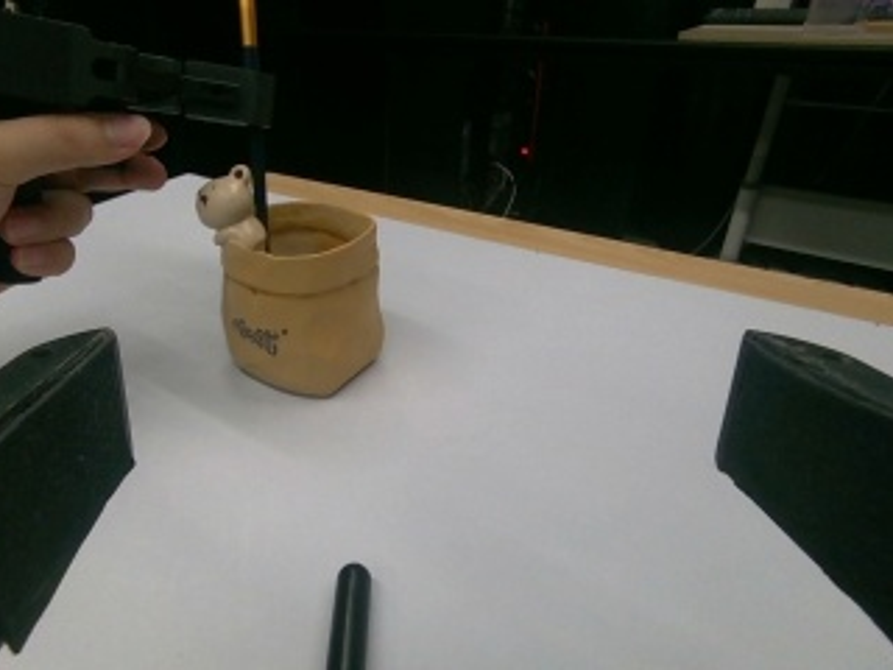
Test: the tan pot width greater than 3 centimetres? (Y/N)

Y

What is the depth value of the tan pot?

about 27.2 centimetres

